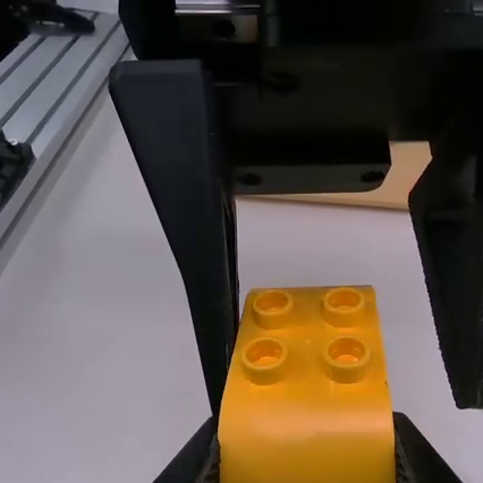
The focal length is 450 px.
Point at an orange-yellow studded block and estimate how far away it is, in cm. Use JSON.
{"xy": [306, 465], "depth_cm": 7.6}
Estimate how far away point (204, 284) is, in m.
0.091
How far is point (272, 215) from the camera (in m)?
0.473
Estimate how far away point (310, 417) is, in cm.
8.0
